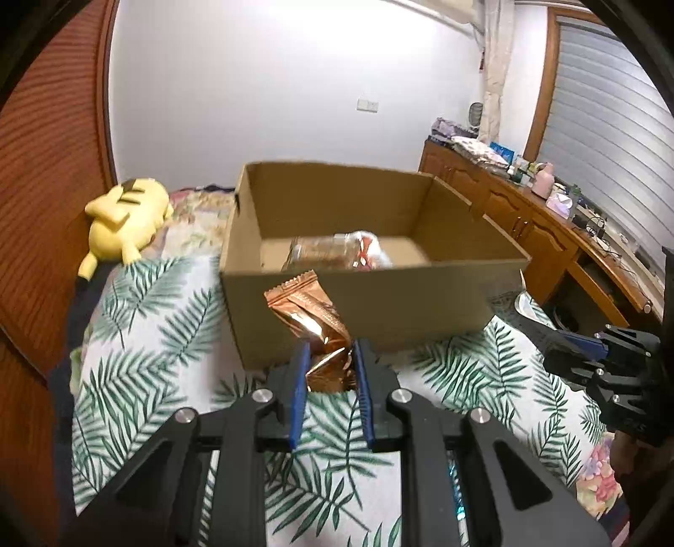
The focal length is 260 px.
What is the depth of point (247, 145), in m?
1.640
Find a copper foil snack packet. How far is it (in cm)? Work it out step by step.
Pixel: (300, 302)
Endpoints: (289, 280), (343, 390)
Apparent size = sqrt((343 - 289)**2 + (390 - 280)**2) = 123 px
Real size ~ 6.2 cm
Depth = focal length * real size / apparent size = 260 * 6.2 / 123 = 13.1 cm
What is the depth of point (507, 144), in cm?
150.2
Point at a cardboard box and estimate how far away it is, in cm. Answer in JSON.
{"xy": [447, 255], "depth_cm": 37.8}
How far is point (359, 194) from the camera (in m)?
0.388
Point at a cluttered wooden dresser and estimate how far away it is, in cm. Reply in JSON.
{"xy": [497, 196], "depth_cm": 135.5}
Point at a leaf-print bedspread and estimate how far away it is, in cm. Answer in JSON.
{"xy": [158, 352], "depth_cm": 22.1}
